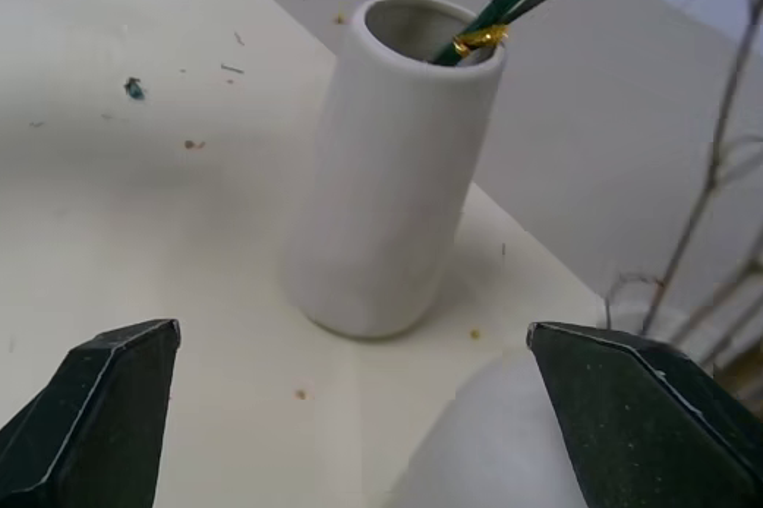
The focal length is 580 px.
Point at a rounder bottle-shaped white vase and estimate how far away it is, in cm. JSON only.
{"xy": [404, 120], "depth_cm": 20.5}
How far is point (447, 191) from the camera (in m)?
0.23
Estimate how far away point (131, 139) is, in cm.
35.7
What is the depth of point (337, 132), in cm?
22.8
